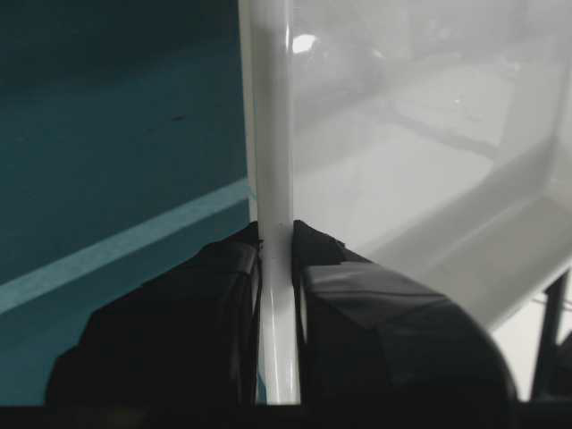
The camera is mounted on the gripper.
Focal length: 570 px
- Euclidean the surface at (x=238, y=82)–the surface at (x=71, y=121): 6.8 centimetres.
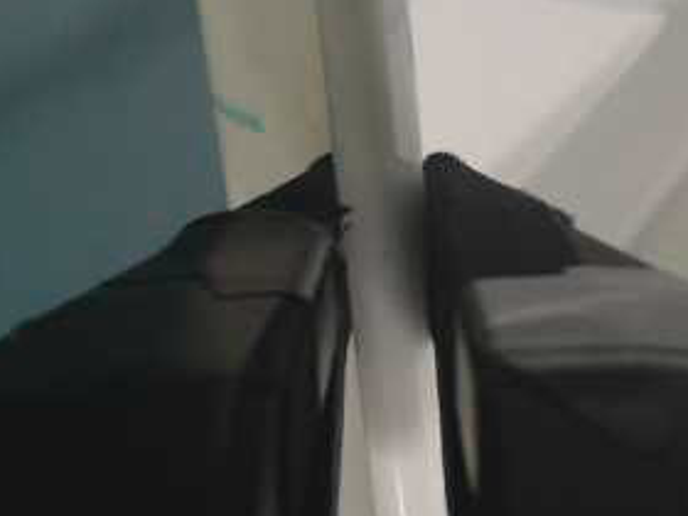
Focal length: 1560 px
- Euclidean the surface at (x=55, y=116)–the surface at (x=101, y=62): 2.1 centimetres.
